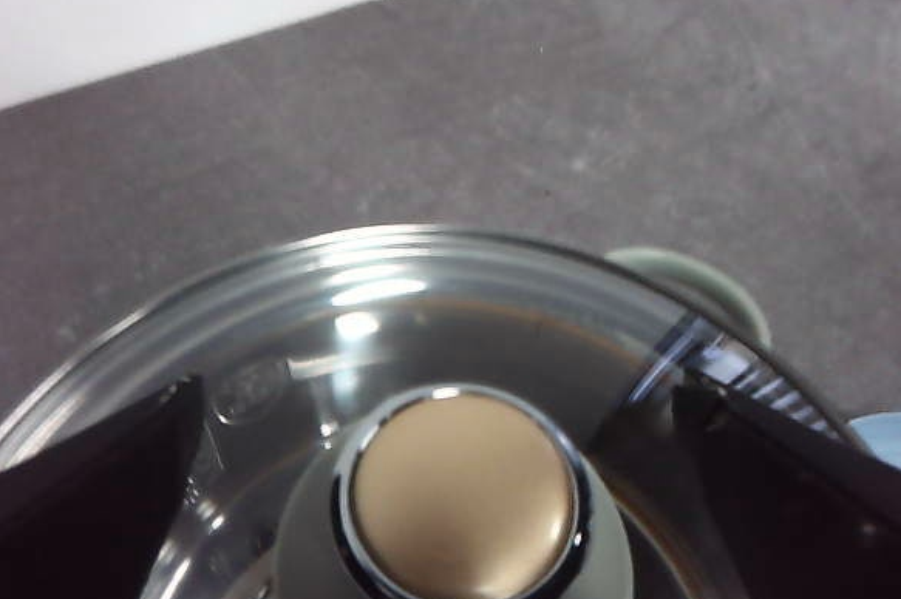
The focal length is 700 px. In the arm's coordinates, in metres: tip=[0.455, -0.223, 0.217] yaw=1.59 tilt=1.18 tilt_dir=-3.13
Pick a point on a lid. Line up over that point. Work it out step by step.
Lid: pixel (312, 329)
Going straight down, the gripper lands at: (441, 423)
Gap right in the image ≈ -0.042 m
Gap up in the image ≈ 0.075 m
Image right, in the arm's axes = (cos(yaw), sin(yaw)) = (cos(1.59), sin(1.59)) = (-0.019, 1.000)
Image up, in the arm's axes = (-sin(yaw), cos(yaw)) = (-1.000, -0.019)
Move = gap right × image right + gap up × image up = -0.042 × (-0.019, 1.000) + 0.075 × (-1.000, -0.019) = (-0.074, -0.043) m
Goal = tip + move = (0.455, -0.223) + (-0.074, -0.043) = (0.381, -0.266) m
Length of the move = √((-0.074)² + (-0.043)²) = 0.086 m
Lined up already (within 0.02 m)? 0.086 ≥ 0.02, so no
